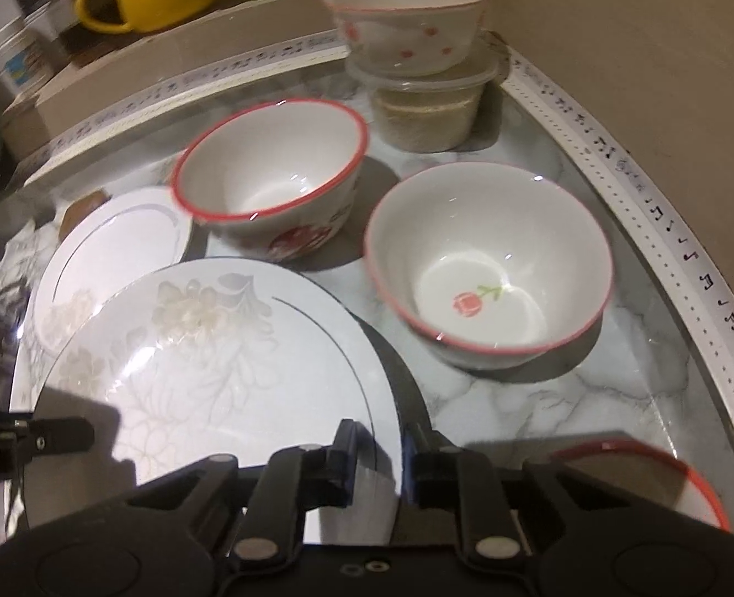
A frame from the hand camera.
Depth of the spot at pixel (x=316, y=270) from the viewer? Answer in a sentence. The camera is 25.5 cm from the spot at pixel (x=316, y=270).
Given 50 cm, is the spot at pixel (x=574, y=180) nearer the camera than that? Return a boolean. true
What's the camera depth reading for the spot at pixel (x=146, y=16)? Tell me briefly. 25.3 cm, roughly.
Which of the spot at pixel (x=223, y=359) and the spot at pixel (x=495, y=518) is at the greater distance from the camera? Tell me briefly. the spot at pixel (x=223, y=359)
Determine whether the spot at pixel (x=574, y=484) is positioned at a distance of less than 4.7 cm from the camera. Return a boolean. false
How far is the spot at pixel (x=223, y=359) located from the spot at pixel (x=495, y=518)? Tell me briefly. 16.1 cm
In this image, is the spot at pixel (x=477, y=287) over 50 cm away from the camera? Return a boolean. false
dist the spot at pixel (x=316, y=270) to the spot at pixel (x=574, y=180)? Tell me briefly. Around 17.1 cm.
